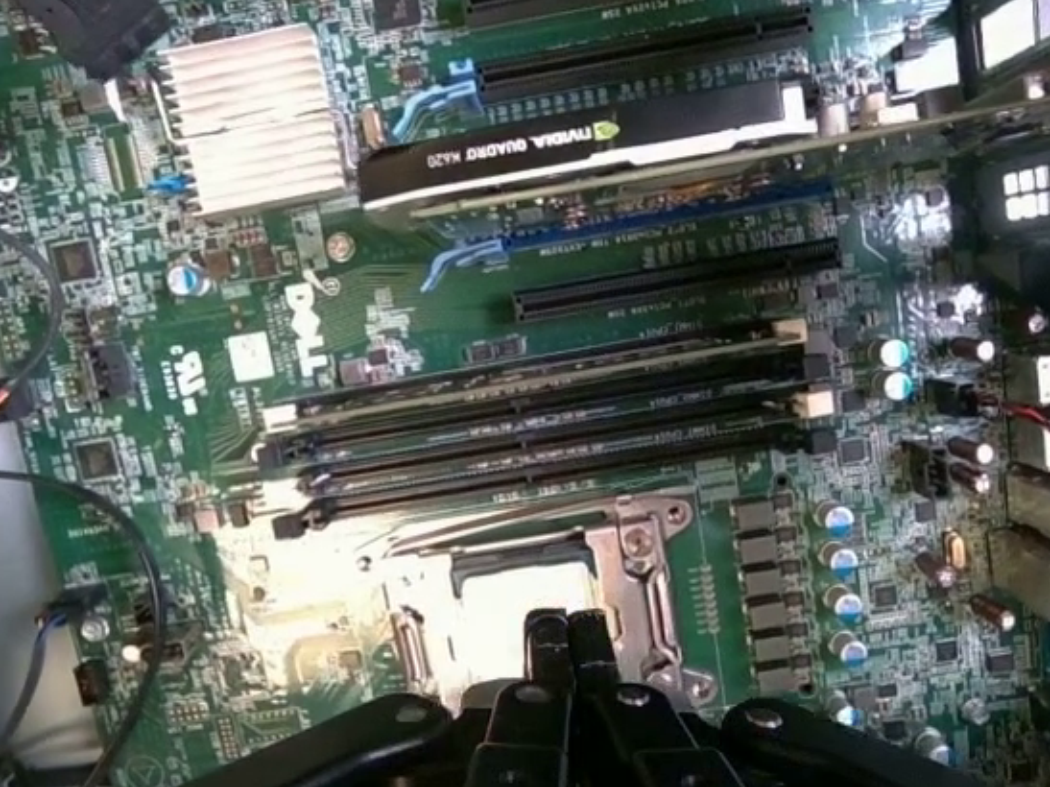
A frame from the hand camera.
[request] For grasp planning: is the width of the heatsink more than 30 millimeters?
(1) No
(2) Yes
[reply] 2
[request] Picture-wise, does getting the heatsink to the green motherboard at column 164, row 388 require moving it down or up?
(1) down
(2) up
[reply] 1
